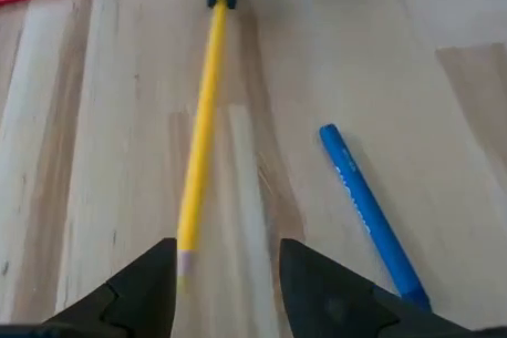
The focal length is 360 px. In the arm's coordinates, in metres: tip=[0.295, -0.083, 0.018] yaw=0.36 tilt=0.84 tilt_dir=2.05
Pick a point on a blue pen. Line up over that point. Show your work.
Blue pen: pixel (392, 253)
Spot straight below the gripper: (240, 286)
Error right in the picture ~ 0.058 m
Error up in the picture ~ 0.009 m
Picture right, in the arm's axes = (cos(yaw), sin(yaw)) = (cos(0.36), sin(0.36)) = (0.936, 0.352)
Picture up, in the arm's axes = (-sin(yaw), cos(yaw)) = (-0.352, 0.936)
Move = error right * picture right + error up * picture up = 0.058 * (0.936, 0.352) + 0.009 * (-0.352, 0.936) = (0.051, 0.029) m
Target = tip + move = (0.295, -0.083) + (0.051, 0.029) = (0.346, -0.054) m
Length of the move = sqrt(0.051**2 + 0.029**2) = 0.059 m
Lined up before the move (within 0.02 m)? 0.059 >= 0.02, so no
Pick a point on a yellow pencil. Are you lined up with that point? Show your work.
Yellow pencil: pixel (197, 167)
Spot straight below the gripper: (240, 286)
Error right in the picture ~ -0.017 m
Error up in the picture ~ 0.054 m
Picture right, in the arm's axes = (cos(yaw), sin(yaw)) = (cos(0.36), sin(0.36)) = (0.936, 0.352)
Picture up, in the arm's axes = (-sin(yaw), cos(yaw)) = (-0.352, 0.936)
Move = error right * picture right + error up * picture up = -0.017 * (0.936, 0.352) + 0.054 * (-0.352, 0.936) = (-0.035, 0.045) m
Target = tip + move = (0.295, -0.083) + (-0.035, 0.045) = (0.260, -0.038) m
Length of the move = sqrt((-0.035)**2 + 0.045**2) = 0.057 m
Lined up (within 0.02 m)? 0.057 >= 0.02, so no
